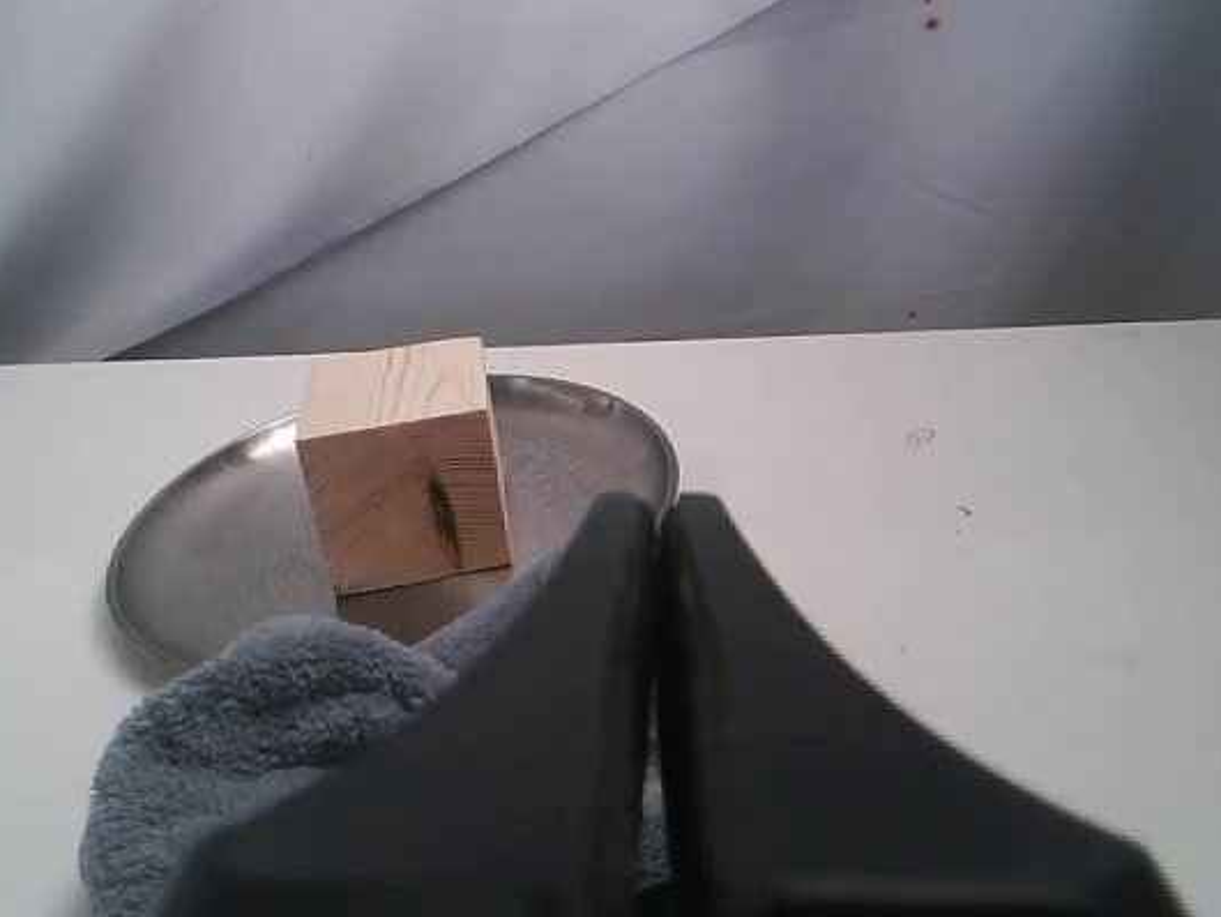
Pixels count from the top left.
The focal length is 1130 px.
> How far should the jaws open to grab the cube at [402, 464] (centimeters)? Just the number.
8.0
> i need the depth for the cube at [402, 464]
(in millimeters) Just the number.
484
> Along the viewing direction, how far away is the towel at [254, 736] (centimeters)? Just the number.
28.0
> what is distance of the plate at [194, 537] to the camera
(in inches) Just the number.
21.8
